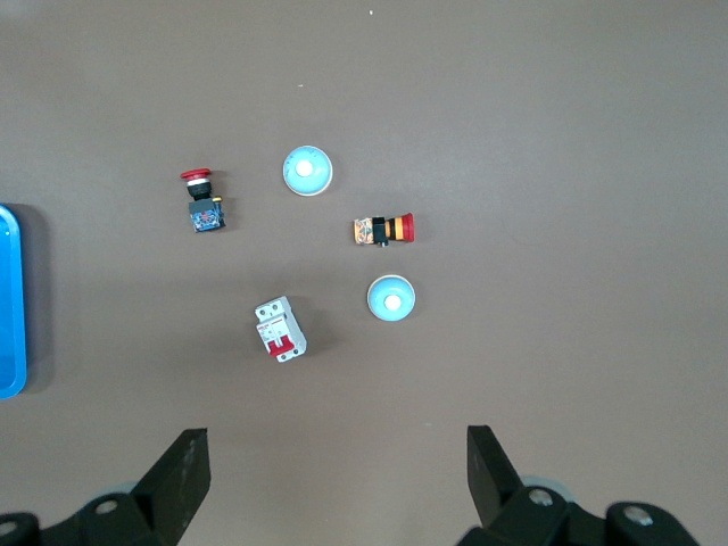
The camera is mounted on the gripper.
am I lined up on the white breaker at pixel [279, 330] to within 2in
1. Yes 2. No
2.
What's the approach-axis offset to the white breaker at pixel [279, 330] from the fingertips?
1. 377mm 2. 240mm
1.
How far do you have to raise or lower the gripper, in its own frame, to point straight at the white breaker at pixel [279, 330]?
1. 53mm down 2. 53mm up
1.
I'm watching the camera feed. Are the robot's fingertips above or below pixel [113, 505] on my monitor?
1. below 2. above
2.
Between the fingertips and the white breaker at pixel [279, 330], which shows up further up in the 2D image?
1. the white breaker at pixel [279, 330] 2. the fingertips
1.
